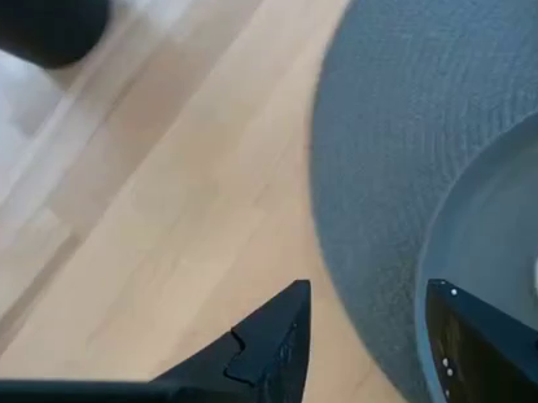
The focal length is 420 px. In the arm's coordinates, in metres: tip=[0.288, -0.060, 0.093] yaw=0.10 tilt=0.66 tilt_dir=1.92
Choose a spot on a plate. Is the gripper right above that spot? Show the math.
Plate: pixel (469, 207)
Spot straight below the gripper: (378, 320)
Gap right in the picture ≈ 0.045 m
Gap up in the picture ≈ 0.050 m
Picture right, in the arm's axes = (cos(yaw), sin(yaw)) = (cos(0.10), sin(0.10)) = (0.995, 0.100)
Picture up, in the arm's axes = (-sin(yaw), cos(yaw)) = (-0.100, 0.995)
Move = gap right * picture right + gap up * picture up = 0.045 * (0.995, 0.100) + 0.050 * (-0.100, 0.995) = (0.040, 0.054) m
Goal = tip + move = (0.288, -0.060) + (0.040, 0.054) = (0.328, -0.006) m
Length of the move = sqrt(0.040^2 + 0.054^2) = 0.067 m
Lined up (within 0.02 m)? 0.067 >= 0.02, so no
